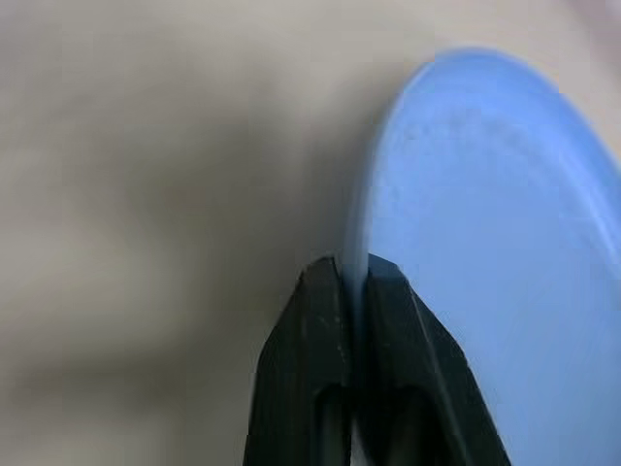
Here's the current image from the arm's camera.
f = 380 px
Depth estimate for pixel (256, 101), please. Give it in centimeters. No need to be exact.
13 centimeters

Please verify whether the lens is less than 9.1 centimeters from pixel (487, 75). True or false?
False

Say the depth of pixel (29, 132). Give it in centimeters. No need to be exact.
9 centimeters

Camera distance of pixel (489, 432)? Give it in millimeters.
57 millimeters

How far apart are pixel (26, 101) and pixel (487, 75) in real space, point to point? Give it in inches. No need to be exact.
6 inches

